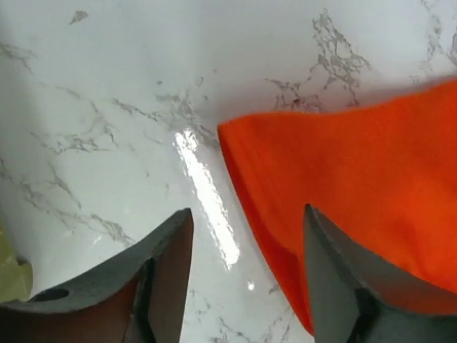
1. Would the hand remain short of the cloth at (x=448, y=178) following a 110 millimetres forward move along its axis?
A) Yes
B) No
B)
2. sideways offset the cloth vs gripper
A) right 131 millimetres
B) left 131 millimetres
A)
